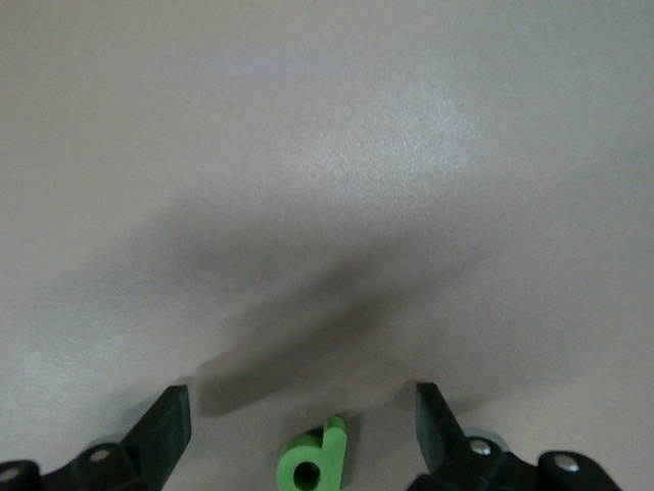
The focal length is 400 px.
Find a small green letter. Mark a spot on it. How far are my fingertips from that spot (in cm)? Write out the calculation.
Where the fingertips would meet: at (303, 391), depth ≈ 16.4 cm
Small green letter: at (313, 460), depth ≈ 14.6 cm
Forward = object depth − fingertip depth = 14.6 − 16.4 = -1.8 cm
Right of the fingertips ≈ 0.5 cm
Down from the fingertips ≈ 1.9 cm
Straight-line distance = √(forward² + right² + down²) = √((-1.8)² + 0.5² + 1.9²) = 2.7 cm
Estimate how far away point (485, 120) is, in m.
0.142
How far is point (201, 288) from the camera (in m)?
0.149
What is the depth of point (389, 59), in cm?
14.1
